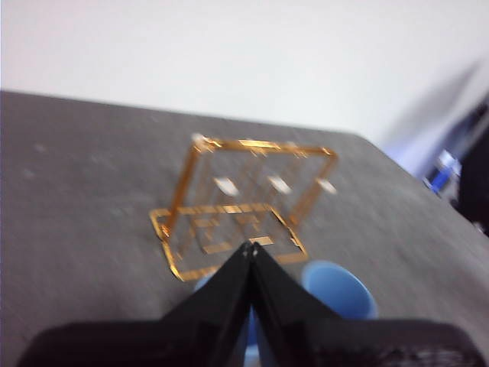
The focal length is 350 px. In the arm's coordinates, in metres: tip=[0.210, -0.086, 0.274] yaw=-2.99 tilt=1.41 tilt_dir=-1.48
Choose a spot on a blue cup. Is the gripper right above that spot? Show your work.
Blue cup: pixel (326, 280)
Spot straight below the gripper: below the image
Error right in the image ≈ 0.159 m
Error up in the image ≈ 0.198 m
Image right, in the arm's axes = (cos(yaw), sin(yaw)) = (cos(-2.99), sin(-2.99)) = (-0.989, -0.151)
Image up, in the arm's axes = (-sin(yaw), cos(yaw)) = (0.151, -0.989)
Move = error right · image right + error up · image up = 0.159 · (-0.989, -0.151) + 0.198 · (0.151, -0.989) = (-0.127, -0.220) m
Target = tip + move = (0.210, -0.086) + (-0.127, -0.220) = (0.083, -0.306) m
Length of the move = √((-0.127)² + (-0.220)²) = 0.254 m
Lined up (within 0.02 m)? 0.254 ≥ 0.02, so no
